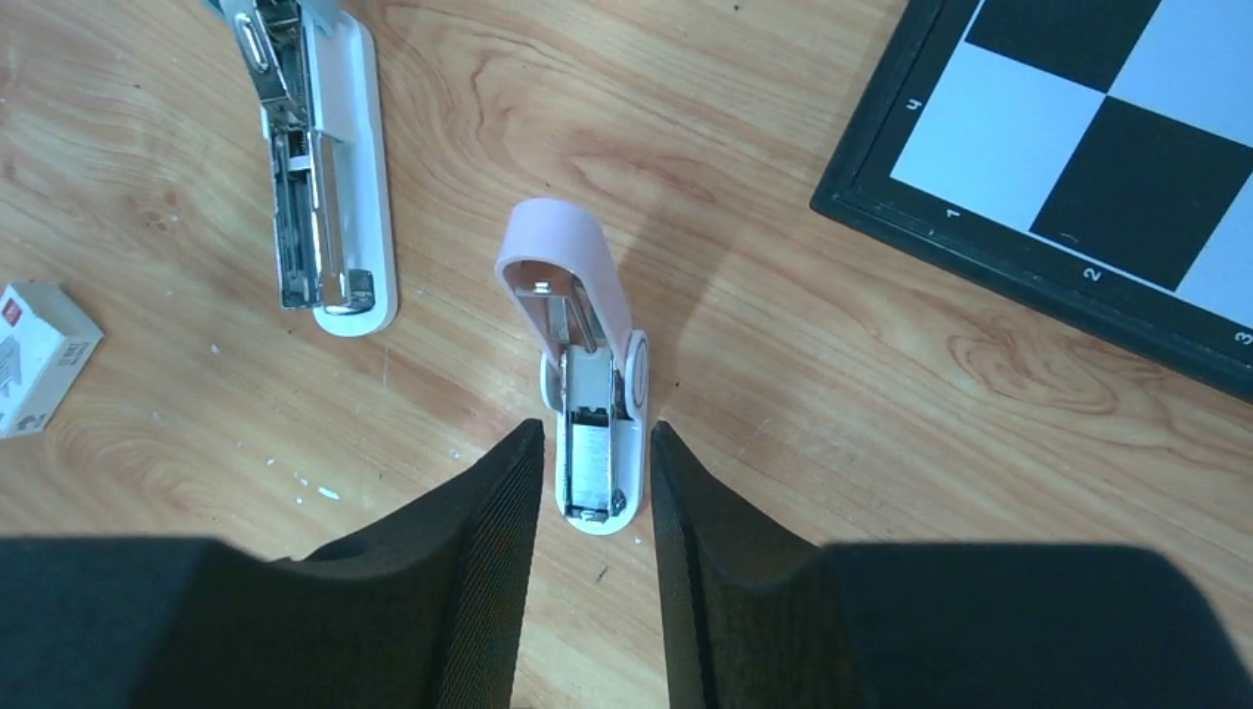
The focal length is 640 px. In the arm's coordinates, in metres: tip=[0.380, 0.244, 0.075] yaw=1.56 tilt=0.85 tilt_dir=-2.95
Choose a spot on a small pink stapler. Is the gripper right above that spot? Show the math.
Small pink stapler: pixel (554, 265)
Spot straight below the gripper: (627, 412)
Gap right in the image ≈ -0.006 m
Gap up in the image ≈ 0.039 m
Image right, in the arm's axes = (cos(yaw), sin(yaw)) = (cos(1.56), sin(1.56)) = (0.011, 1.000)
Image up, in the arm's axes = (-sin(yaw), cos(yaw)) = (-1.000, 0.011)
Move = gap right × image right + gap up × image up = -0.006 × (0.011, 1.000) + 0.039 × (-1.000, 0.011) = (-0.039, -0.006) m
Goal = tip + move = (0.380, 0.244) + (-0.039, -0.006) = (0.341, 0.238) m
Distance to move = √((-0.039)² + (-0.006)²) = 0.039 m
Lined up (within 0.02 m)? 0.039 ≥ 0.02, so no
